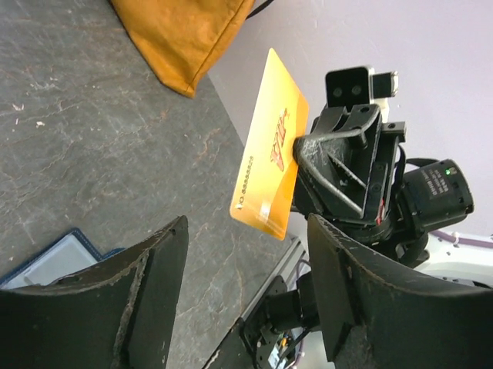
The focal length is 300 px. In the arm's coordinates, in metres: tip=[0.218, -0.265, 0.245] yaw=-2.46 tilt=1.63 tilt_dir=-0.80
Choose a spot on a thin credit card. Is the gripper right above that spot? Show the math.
Thin credit card: pixel (263, 196)
Going straight down, the gripper lands at: (247, 225)
Gap right in the picture ≈ -0.006 m (as if seen from straight overhead; perspective puts the point's pixel right of the landing spot)
Gap up in the picture ≈ 0.006 m
Picture right, in the arm's axes = (cos(yaw), sin(yaw)) = (cos(-2.46), sin(-2.46)) = (-0.777, -0.630)
Picture up, in the arm's axes = (-sin(yaw), cos(yaw)) = (0.630, -0.777)
Move = gap right × picture right + gap up × picture up = -0.006 × (-0.777, -0.630) + 0.006 × (0.630, -0.777) = (0.008, -0.001) m
Target = tip + move = (0.218, -0.265) + (0.008, -0.001) = (0.226, -0.266) m
Distance to move = √(0.008² + (-0.001)²) = 0.008 m
Lined up (within 0.02 m)? 0.008 < 0.02, so yes
